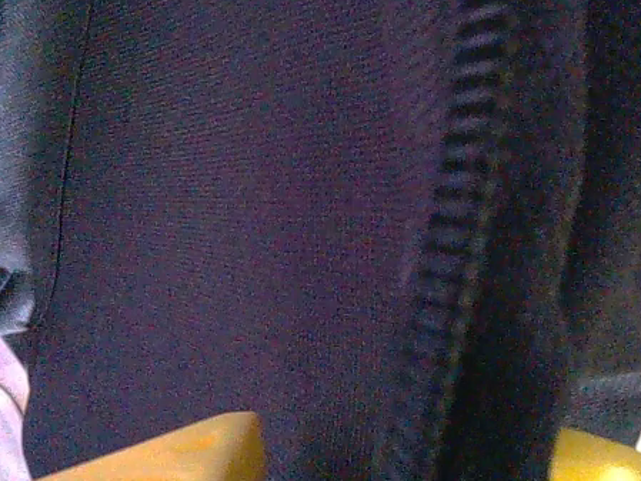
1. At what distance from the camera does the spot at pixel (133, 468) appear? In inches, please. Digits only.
3
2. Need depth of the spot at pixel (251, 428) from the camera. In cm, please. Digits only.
9
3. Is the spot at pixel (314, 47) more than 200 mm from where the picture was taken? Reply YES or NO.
NO
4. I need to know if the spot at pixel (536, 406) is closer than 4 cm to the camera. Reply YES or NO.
NO
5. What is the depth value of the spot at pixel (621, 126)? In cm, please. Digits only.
8
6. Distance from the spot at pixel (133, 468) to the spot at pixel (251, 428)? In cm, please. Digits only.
2
